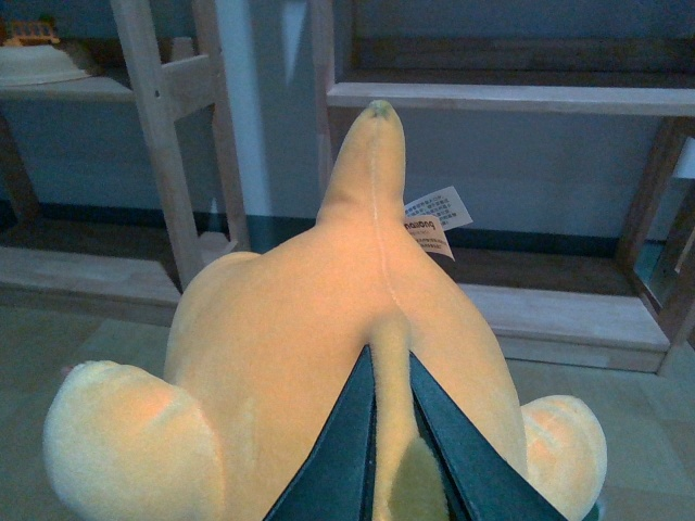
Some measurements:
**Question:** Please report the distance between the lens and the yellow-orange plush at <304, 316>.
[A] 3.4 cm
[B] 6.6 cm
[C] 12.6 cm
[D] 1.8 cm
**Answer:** C

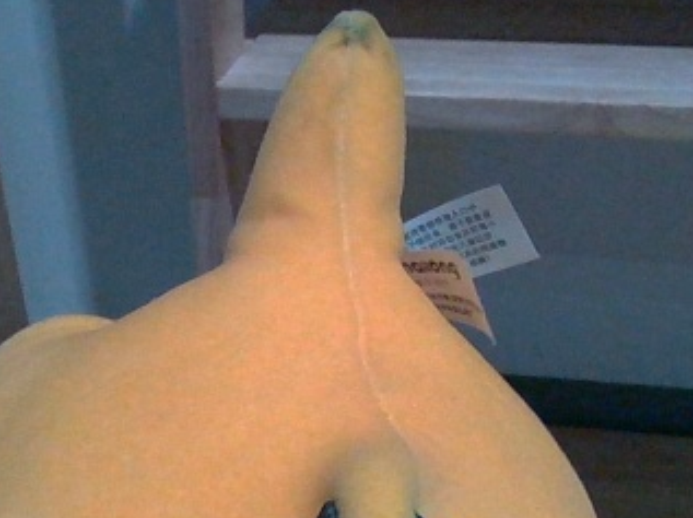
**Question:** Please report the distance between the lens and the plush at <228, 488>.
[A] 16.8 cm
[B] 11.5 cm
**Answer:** B

